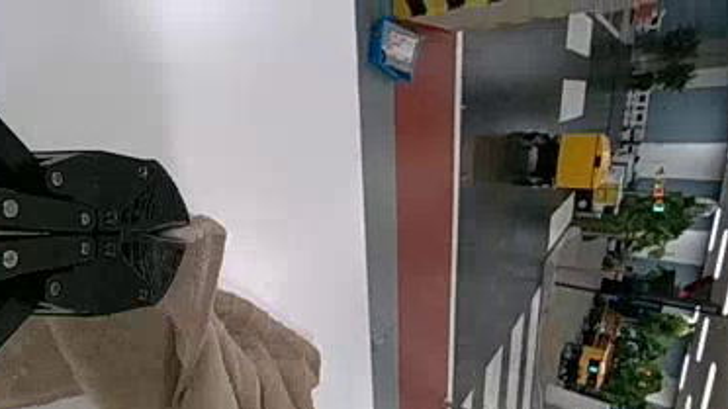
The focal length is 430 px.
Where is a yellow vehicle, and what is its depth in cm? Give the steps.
Pixel: (584, 161)
Edges: (583, 134), (583, 188)
Size in the image = 188 - 134 = 54 px
Real size ≈ 52.5 cm
Depth = focal length × real size / size in the image = 430 × 52.5 / 54 = 418.1 cm
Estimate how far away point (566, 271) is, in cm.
695.1
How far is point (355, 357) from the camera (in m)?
0.68
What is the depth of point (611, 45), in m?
8.54
